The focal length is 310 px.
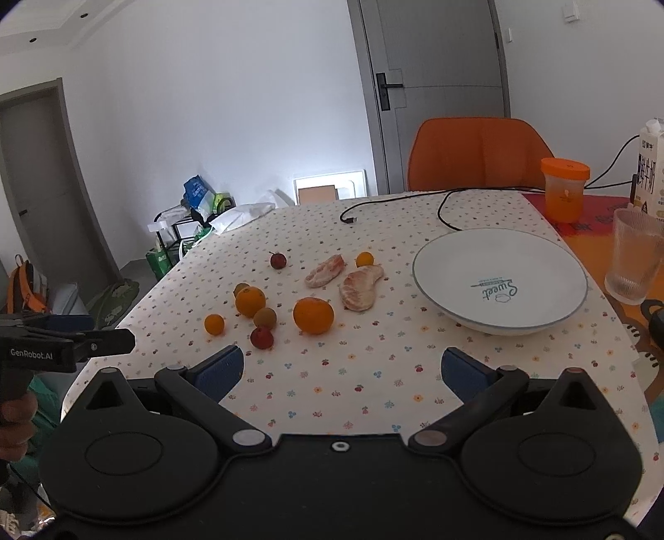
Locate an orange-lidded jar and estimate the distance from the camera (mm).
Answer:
[563, 189], 432 mm

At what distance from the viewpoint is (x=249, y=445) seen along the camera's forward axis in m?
0.053

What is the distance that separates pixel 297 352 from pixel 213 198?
76.70 inches

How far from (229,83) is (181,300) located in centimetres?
179.9

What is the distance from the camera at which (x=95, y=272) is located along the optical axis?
2118 millimetres

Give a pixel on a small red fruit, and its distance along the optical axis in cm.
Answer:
[262,337], 31.6 cm

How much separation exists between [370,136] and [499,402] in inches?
74.08

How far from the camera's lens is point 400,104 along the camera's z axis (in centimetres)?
160.0

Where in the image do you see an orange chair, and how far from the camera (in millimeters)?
(477,152), 814 millimeters

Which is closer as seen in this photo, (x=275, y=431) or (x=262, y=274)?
(x=275, y=431)

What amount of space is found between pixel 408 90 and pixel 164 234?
6.490ft

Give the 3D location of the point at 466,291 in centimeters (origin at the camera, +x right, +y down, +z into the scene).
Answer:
(14.4, 2.0, 33.8)

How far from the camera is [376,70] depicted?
4.945 feet

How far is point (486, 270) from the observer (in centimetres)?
36.4

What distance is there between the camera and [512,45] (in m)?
1.158

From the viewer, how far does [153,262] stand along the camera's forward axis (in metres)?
2.101

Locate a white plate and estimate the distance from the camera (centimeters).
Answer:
[457, 291], 34.1 centimeters

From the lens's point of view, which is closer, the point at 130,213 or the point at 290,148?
the point at 290,148

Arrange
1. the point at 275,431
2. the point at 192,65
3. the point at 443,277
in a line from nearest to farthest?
1. the point at 275,431
2. the point at 443,277
3. the point at 192,65

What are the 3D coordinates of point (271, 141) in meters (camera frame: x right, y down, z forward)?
(-0.448, -0.848, 1.826)

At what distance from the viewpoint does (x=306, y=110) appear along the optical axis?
170.1cm
